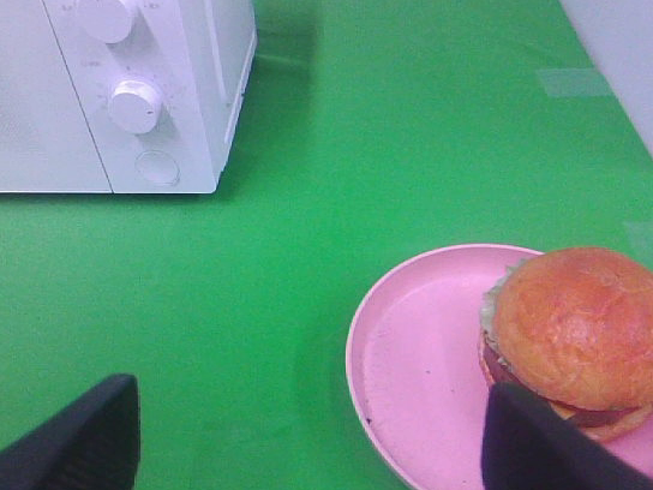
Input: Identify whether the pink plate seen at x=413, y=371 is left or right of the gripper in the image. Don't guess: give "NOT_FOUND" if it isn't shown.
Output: right
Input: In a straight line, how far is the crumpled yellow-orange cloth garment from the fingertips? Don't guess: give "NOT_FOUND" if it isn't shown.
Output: NOT_FOUND
